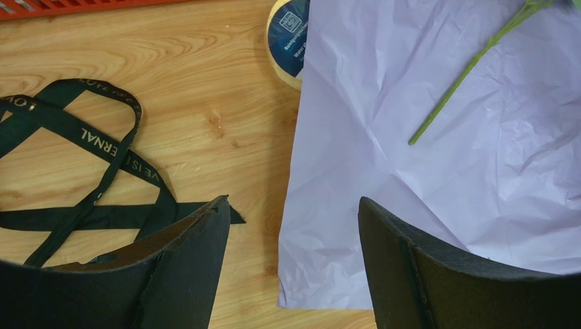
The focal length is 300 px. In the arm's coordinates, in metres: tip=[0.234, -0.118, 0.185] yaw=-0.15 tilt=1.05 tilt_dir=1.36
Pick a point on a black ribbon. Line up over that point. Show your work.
Black ribbon: pixel (37, 111)
Where the gripper would land: (277, 207)
Offset right in the picture ≈ -0.246 m
Offset up in the picture ≈ 0.093 m
Picture right, in the arm's axes = (cos(yaw), sin(yaw)) = (cos(-0.15), sin(-0.15)) = (0.989, -0.149)
Picture up, in the arm's axes = (-sin(yaw), cos(yaw)) = (0.149, 0.989)
Move = offset right · picture right + offset up · picture up = -0.246 · (0.989, -0.149) + 0.093 · (0.149, 0.989) = (-0.229, 0.129) m
New position = tip + move = (0.234, -0.118) + (-0.229, 0.129) = (0.005, 0.011) m
Distance to move = √((-0.229)² + 0.129²) = 0.263 m
Lined up before moving (within 0.02 m)? 0.263 ≥ 0.02, so no
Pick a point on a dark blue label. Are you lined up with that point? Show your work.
Dark blue label: pixel (289, 24)
Where the gripper would land: (277, 207)
Offset right in the picture ≈ 0.007 m
Offset up in the picture ≈ 0.187 m
Picture right, in the arm's axes = (cos(yaw), sin(yaw)) = (cos(-0.15), sin(-0.15)) = (0.989, -0.149)
Picture up, in the arm's axes = (-sin(yaw), cos(yaw)) = (0.149, 0.989)
Move = offset right · picture right + offset up · picture up = 0.007 · (0.989, -0.149) + 0.187 · (0.149, 0.989) = (0.035, 0.184) m
New position = tip + move = (0.234, -0.118) + (0.035, 0.184) = (0.269, 0.066) m
Distance to move = √(0.035² + 0.184²) = 0.187 m
Lined up (within 0.02 m)? 0.187 ≥ 0.02, so no
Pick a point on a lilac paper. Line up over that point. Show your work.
Lilac paper: pixel (481, 185)
Where the gripper would land: (277, 207)
Offset right in the picture ≈ 0.243 m
Offset up in the picture ≈ 0.029 m
Picture right, in the arm's axes = (cos(yaw), sin(yaw)) = (cos(-0.15), sin(-0.15)) = (0.989, -0.149)
Picture up, in the arm's axes = (-sin(yaw), cos(yaw)) = (0.149, 0.989)
Move = offset right · picture right + offset up · picture up = 0.243 · (0.989, -0.149) + 0.029 · (0.149, 0.989) = (0.245, -0.008) m
New position = tip + move = (0.234, -0.118) + (0.245, -0.008) = (0.479, -0.126) m
Distance to move = √(0.245² + (-0.008)²) = 0.245 m
Lined up before moving (within 0.02 m)? 0.245 ≥ 0.02, so no
